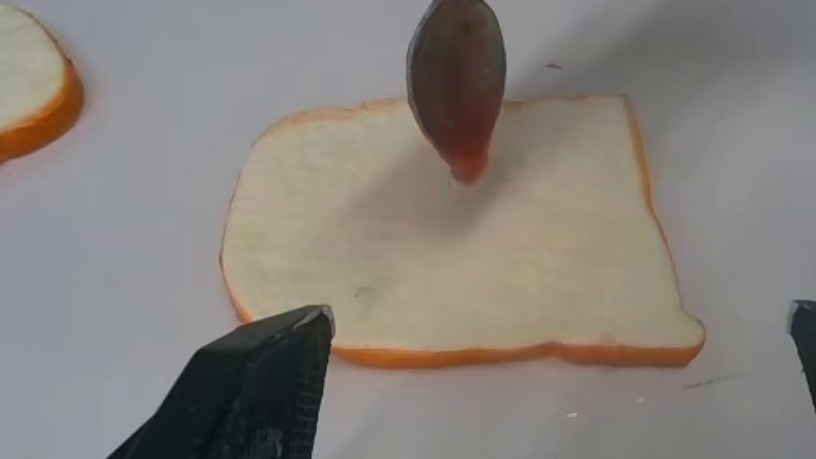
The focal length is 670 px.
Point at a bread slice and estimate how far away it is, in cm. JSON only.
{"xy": [457, 239], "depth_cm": 20.5}
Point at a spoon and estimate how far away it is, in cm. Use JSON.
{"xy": [457, 43], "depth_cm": 15.8}
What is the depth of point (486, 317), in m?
0.188
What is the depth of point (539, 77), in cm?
27.3
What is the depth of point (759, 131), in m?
0.258
